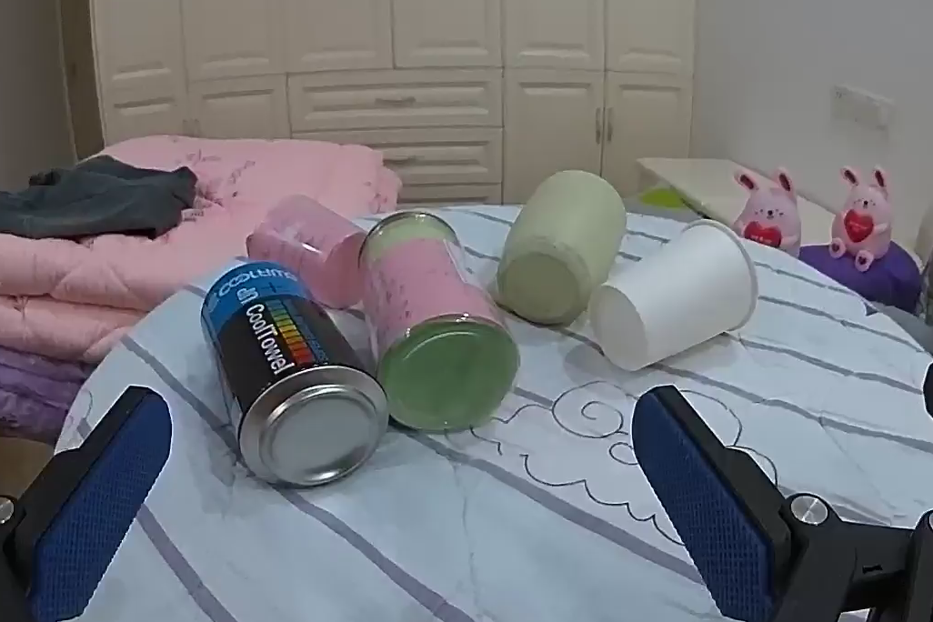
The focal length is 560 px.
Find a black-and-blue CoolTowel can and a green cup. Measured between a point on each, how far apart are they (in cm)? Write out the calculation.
Black-and-blue CoolTowel can: at (311, 416), depth ≈ 20.6 cm
Green cup: at (564, 240), depth ≈ 33.0 cm
Difference in the image plane ≈ 14.9 cm
Depth difference = 33.0 - 20.6 = 12.4 cm
Total distance = sqrt(difference in the image plane^2 + depth difference^2) = sqrt(14.9^2 + 12.4^2) = 19.4 cm
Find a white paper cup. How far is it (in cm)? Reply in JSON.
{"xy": [690, 293], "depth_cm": 27.7}
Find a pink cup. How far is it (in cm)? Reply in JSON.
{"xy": [301, 235], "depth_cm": 36.1}
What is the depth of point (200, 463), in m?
0.228
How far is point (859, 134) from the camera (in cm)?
105.2
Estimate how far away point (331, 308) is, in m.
0.369
